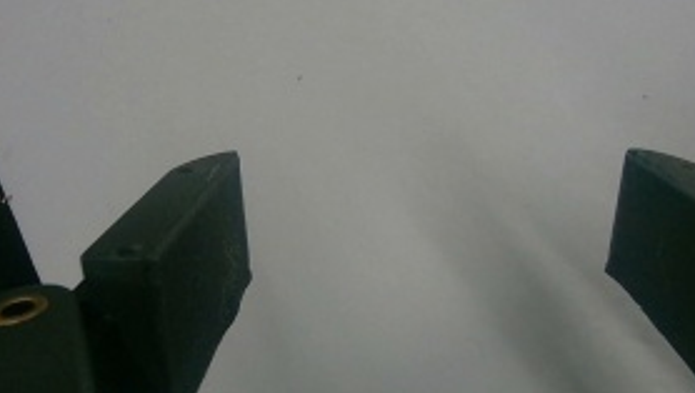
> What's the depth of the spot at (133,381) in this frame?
7.5cm
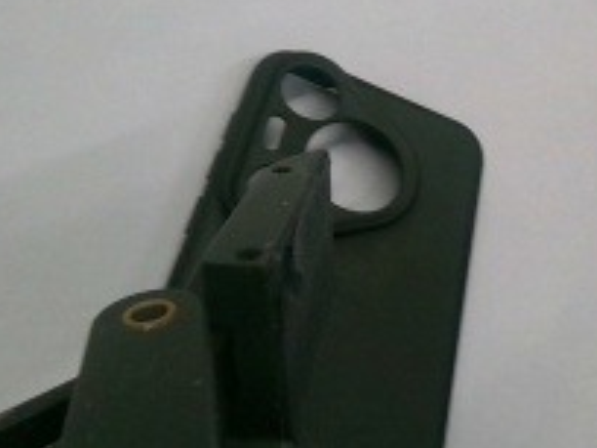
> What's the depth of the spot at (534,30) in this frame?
24.5cm
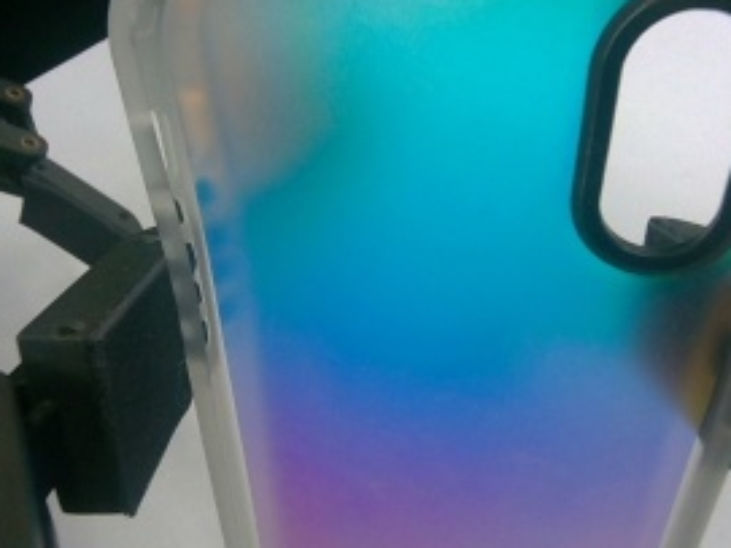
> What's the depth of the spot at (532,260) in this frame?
7.4cm
